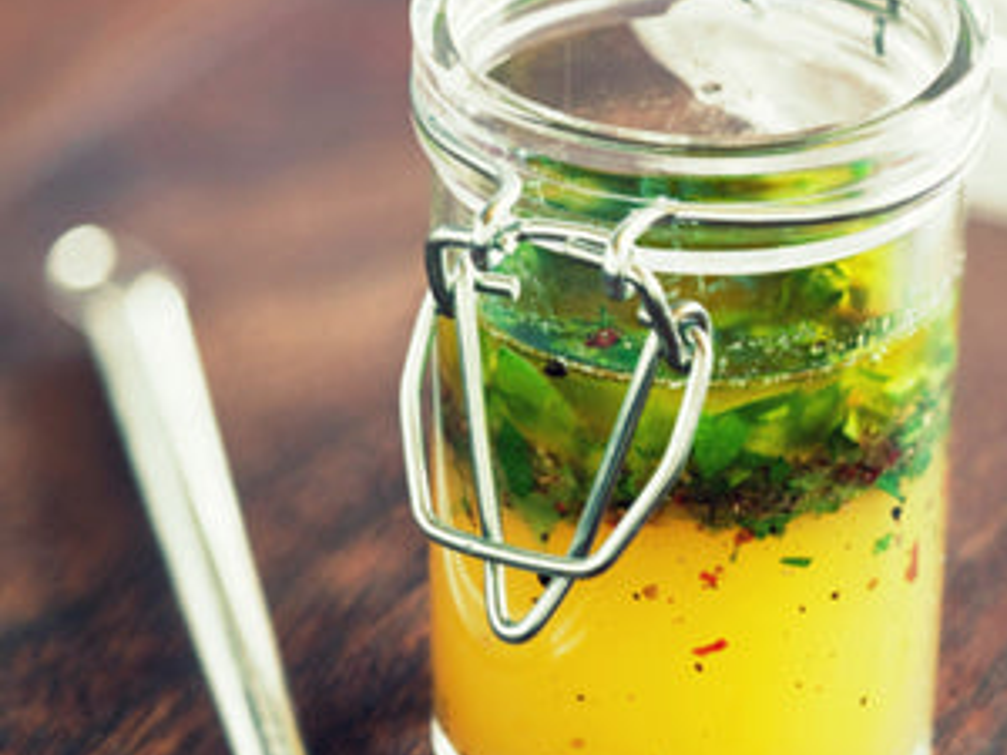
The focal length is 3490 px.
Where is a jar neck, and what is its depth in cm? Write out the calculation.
Pixel: (676, 11)
Edge pixels: (414, 58), (985, 78)
Size in the image = sqrt((985 - 414)**2 + (78 - 58)**2) = 571 px
True size ~ 6.9 cm
Distance from the camera = focal length * true size / size in the image = 3490 * 6.9 / 571 = 42.2 cm
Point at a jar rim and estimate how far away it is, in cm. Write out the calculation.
Pixel: (686, 159)
Edge pixels: (417, 31), (988, 78)
Size in the image = sqrt((988 - 417)**2 + (78 - 31)**2) = 573 px
True size ~ 6.6 cm
Distance from the camera = focal length * true size / size in the image = 3490 * 6.6 / 573 = 40.2 cm
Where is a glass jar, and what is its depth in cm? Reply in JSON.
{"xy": [686, 364], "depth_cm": 38.8}
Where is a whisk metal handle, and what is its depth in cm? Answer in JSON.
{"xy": [186, 494], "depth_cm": 48.8}
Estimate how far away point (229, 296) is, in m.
0.540
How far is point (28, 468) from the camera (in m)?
0.506
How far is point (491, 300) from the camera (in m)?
0.408
